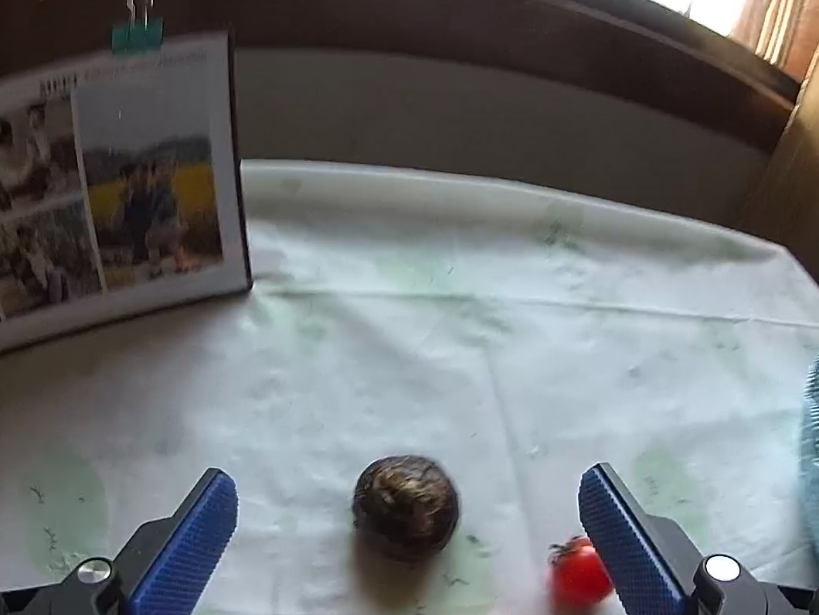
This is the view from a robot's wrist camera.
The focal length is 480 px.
Operator: From this photo, how wide is the dark brown wrinkled fruit seen at [406, 505]? Spell it out.
Robot: Thirty-nine millimetres
Operator: Camera distance of the dark brown wrinkled fruit seen at [406, 505]? Spell it out.
Robot: One hundred sixty-two millimetres
